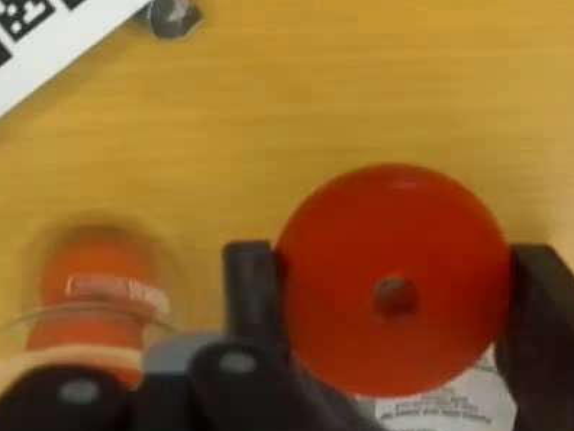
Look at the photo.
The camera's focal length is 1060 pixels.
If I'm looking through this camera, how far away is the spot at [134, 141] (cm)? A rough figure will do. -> 32 centimeters.
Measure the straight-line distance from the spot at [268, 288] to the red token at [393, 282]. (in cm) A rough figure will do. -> 3 centimeters.
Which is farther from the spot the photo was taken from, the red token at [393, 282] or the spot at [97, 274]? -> The spot at [97, 274].
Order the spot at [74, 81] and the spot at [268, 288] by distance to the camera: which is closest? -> The spot at [268, 288].
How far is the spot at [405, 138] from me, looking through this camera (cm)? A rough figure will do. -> 33 centimeters.
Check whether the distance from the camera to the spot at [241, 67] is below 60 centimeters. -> Yes.
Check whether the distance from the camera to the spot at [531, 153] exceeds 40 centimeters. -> No.
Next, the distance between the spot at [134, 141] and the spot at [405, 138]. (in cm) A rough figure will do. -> 8 centimeters.
